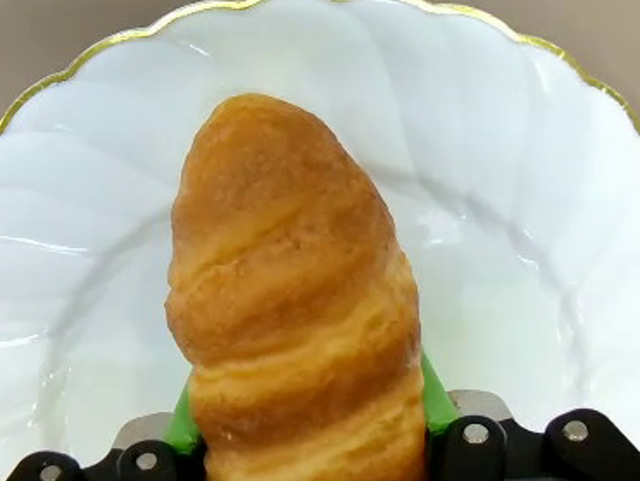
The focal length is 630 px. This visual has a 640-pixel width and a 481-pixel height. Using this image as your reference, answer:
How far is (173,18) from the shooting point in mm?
117

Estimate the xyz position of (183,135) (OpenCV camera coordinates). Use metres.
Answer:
(-0.028, -0.022, 0.127)

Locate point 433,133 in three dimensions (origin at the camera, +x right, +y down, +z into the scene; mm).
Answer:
(25, -23, 133)

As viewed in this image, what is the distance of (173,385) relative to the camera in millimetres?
151

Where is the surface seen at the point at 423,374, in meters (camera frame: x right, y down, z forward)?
(0.021, 0.027, 0.124)

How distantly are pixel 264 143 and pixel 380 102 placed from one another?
3.2cm

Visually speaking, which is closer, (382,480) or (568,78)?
(382,480)

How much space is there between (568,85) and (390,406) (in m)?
0.079

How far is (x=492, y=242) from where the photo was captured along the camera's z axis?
14.4cm

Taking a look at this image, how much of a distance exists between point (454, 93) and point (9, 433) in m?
0.140

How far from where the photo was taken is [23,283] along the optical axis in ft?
0.441

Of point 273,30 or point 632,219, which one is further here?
point 632,219

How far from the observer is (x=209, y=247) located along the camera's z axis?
11.0cm

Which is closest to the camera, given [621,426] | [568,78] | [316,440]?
[316,440]

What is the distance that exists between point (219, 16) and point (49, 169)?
1.95 inches

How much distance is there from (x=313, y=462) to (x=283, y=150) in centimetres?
5.5

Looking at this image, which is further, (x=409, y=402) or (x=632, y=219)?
(x=632, y=219)

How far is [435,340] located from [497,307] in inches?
0.68

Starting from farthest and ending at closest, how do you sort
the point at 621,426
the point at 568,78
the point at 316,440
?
the point at 621,426 > the point at 568,78 > the point at 316,440

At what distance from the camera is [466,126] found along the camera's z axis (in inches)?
5.21

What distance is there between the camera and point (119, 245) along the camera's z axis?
0.135m

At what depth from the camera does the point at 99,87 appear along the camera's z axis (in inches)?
4.75

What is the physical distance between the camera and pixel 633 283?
148 mm
